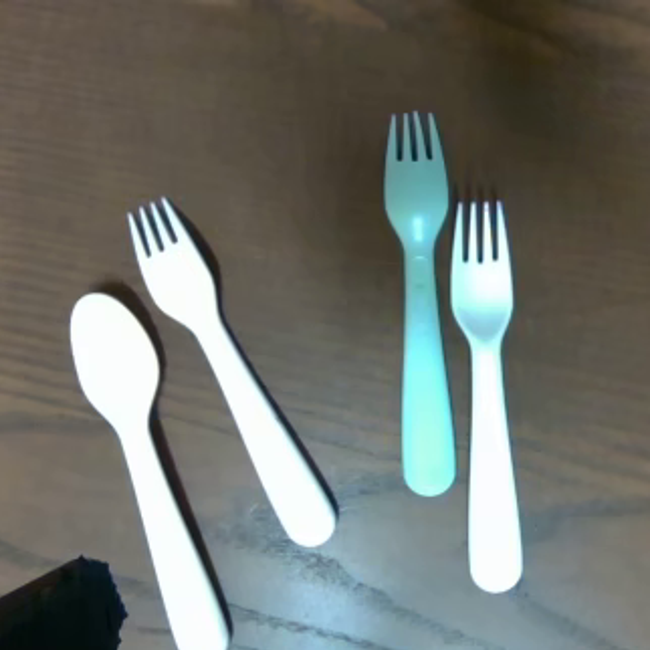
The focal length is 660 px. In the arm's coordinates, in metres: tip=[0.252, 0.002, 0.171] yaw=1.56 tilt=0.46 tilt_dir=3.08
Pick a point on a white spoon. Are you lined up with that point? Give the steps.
White spoon: pixel (118, 366)
Spot straight below the gripper: (404, 445)
Offset right in the image ≈ -0.119 m
Offset up in the image ≈ 0.033 m
Image right, in the arm's axes = (cos(yaw), sin(yaw)) = (cos(1.56), sin(1.56)) = (0.011, 1.000)
Image up, in the arm's axes = (-sin(yaw), cos(yaw)) = (-1.000, 0.011)
Move = offset right × image right + offset up × image up = -0.119 × (0.011, 1.000) + 0.033 × (-1.000, 0.011) = (-0.034, -0.119) m
Goal = tip + move = (0.252, 0.002) + (-0.034, -0.119) = (0.218, -0.117) m
Length of the move = √((-0.034)² + (-0.119)²) = 0.124 m
Lined up (within 0.02 m)? 0.124 ≥ 0.02, so no
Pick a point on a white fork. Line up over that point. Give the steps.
White fork: pixel (481, 259)
Spot straight below the gripper: (404, 445)
Offset right in the image ≈ 0.031 m
Offset up in the image ≈ 0.078 m
Image right, in the arm's axes = (cos(yaw), sin(yaw)) = (cos(1.56), sin(1.56)) = (0.011, 1.000)
Image up, in the arm's axes = (-sin(yaw), cos(yaw)) = (-1.000, 0.011)
Move = offset right × image right + offset up × image up = 0.031 × (0.011, 1.000) + 0.078 × (-1.000, 0.011) = (-0.078, 0.032) m
Goal = tip + move = (0.252, 0.002) + (-0.078, 0.032) = (0.174, 0.034) m
Length of the move = √((-0.078)² + 0.032²) = 0.084 m
Lined up before the move (within 0.02 m)? 0.084 ≥ 0.02, so no
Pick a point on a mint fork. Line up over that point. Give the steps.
Mint fork: pixel (414, 158)
Spot straight below the gripper: (404, 445)
Offset right in the image ≈ 0.003 m
Offset up in the image ≈ 0.119 m
Image right, in the arm's axes = (cos(yaw), sin(yaw)) = (cos(1.56), sin(1.56)) = (0.011, 1.000)
Image up, in the arm's axes = (-sin(yaw), cos(yaw)) = (-1.000, 0.011)
Move = offset right × image right + offset up × image up = 0.003 × (0.011, 1.000) + 0.119 × (-1.000, 0.011) = (-0.119, 0.004) m
Goal = tip + move = (0.252, 0.002) + (-0.119, 0.004) = (0.133, 0.006) m
Length of the move = √((-0.119)² + 0.004²) = 0.119 m
Lined up before the move (within 0.02 m)? 0.119 ≥ 0.02, so no
